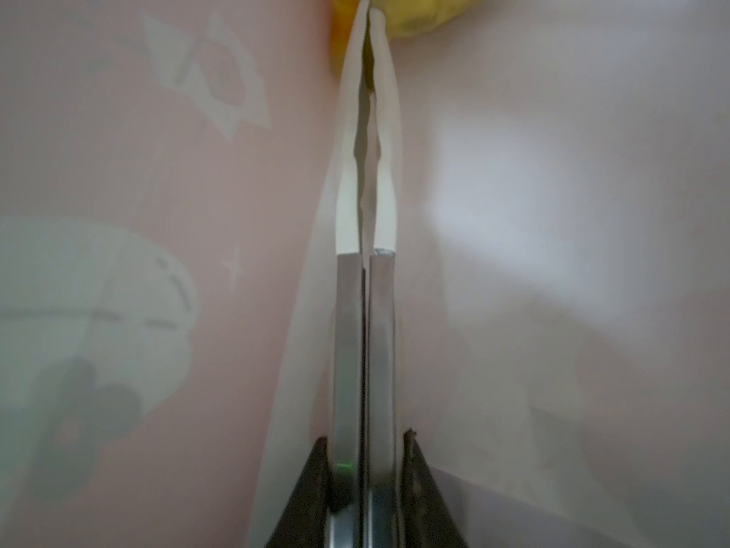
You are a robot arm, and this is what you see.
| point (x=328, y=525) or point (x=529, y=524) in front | Point (x=328, y=525) |
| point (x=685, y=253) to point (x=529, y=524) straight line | 0.10 m |
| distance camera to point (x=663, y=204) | 0.11 m |
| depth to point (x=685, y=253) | 0.10 m |
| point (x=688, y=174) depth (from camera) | 0.10 m |
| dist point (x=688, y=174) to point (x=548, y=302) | 0.06 m |
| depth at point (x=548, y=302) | 0.12 m |
